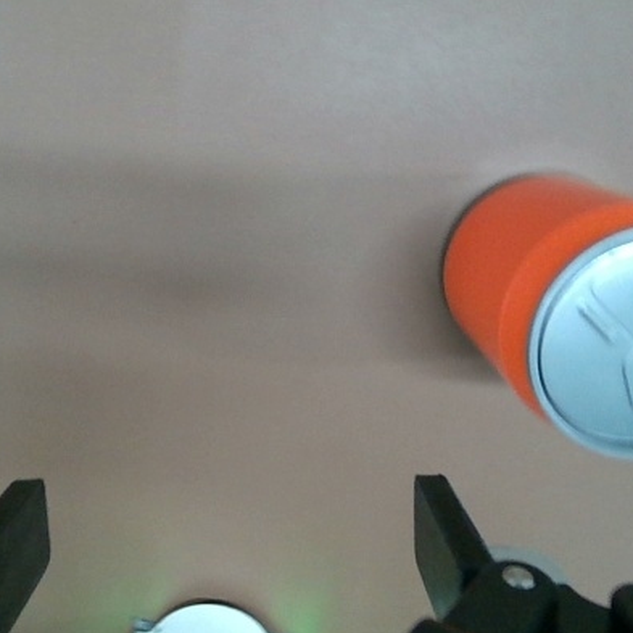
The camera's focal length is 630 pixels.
end effector tip to the can at (606, 322) distance (centimetres)	33.9
